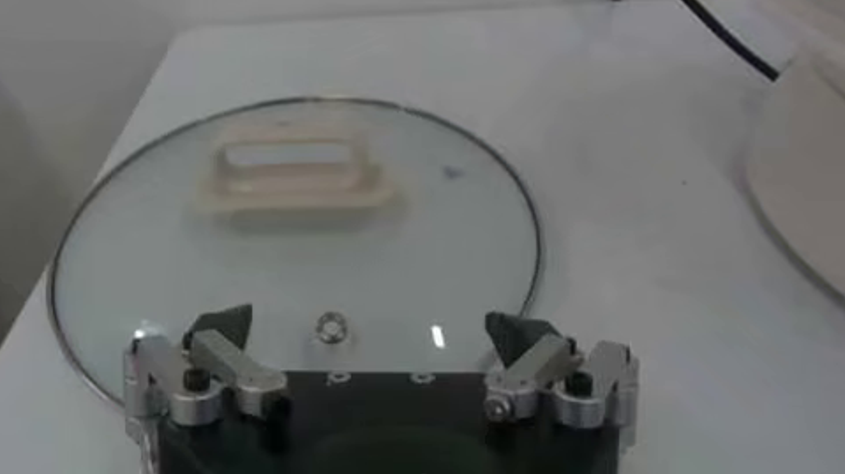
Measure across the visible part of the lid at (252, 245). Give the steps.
Real size: about 27.8 cm
Opposite edges: (53, 262), (534, 221)
Size in pixels = sqrt((534 - 53)^2 + (262 - 221)^2) = 483 px
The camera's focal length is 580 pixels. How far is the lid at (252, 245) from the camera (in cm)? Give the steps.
Distance = focal length * real size / size in pixels = 580 * 27.8 / 483 = 33.4 cm
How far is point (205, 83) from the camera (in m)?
0.510
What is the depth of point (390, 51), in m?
0.529
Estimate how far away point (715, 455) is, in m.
0.224
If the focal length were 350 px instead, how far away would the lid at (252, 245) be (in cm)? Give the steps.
Distance = focal length * real size / size in pixels = 350 * 27.8 / 483 = 20.1 cm
